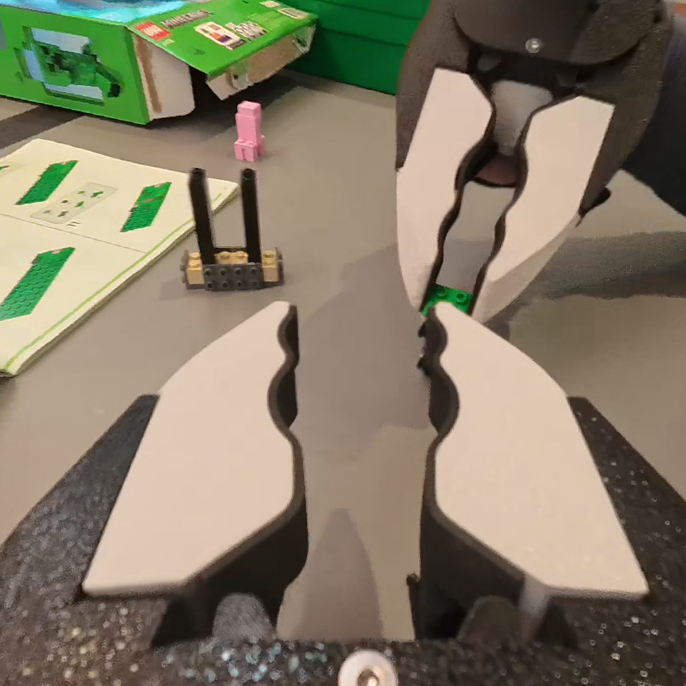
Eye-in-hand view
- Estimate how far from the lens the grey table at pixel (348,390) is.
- 227 millimeters
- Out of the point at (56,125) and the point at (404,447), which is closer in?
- the point at (404,447)
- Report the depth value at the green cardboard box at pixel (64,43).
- 411 millimeters
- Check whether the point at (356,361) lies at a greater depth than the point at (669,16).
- yes
